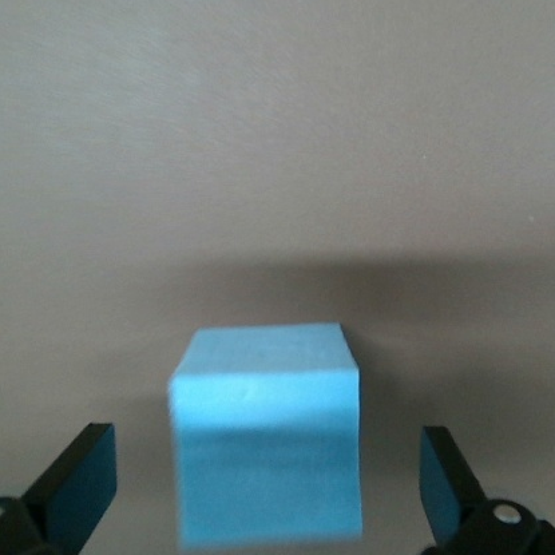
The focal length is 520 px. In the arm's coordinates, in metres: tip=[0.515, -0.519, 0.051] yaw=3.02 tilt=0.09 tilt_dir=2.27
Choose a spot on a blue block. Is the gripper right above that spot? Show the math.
Blue block: pixel (266, 440)
Going straight down, the gripper lands at: (269, 435)
Offset right in the picture ≈ -0.001 m
Offset up in the picture ≈ 0.007 m
Picture right, in the arm's axes = (cos(yaw), sin(yaw)) = (cos(3.02), sin(3.02)) = (-0.993, 0.121)
Picture up, in the arm's axes = (-sin(yaw), cos(yaw)) = (-0.121, -0.993)
Move = offset right * picture right + offset up * picture up = -0.001 * (-0.993, 0.121) + 0.007 * (-0.121, -0.993) = (0.000, -0.007) m
Target = tip + move = (0.515, -0.519) + (0.000, -0.007) = (0.515, -0.526) m
Distance to move = sqrt(0.000^2 + (-0.007)^2) = 0.007 m
Lined up (within 0.02 m)? 0.007 < 0.02, so yes
